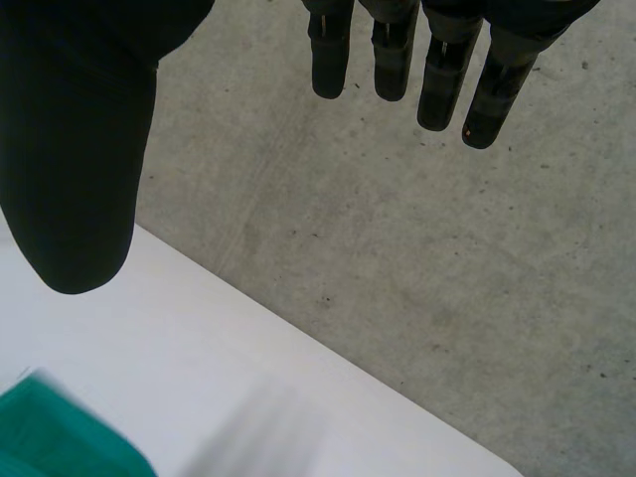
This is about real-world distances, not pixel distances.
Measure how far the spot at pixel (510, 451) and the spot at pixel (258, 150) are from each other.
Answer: Around 67.5 cm, point to point.
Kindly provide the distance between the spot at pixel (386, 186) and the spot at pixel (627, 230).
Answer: Straight line: 36.2 cm.
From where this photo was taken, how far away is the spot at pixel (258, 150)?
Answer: About 70.9 cm.
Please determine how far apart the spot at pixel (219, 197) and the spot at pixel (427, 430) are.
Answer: Just about 53.9 cm.
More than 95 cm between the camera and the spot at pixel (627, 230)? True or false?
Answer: False
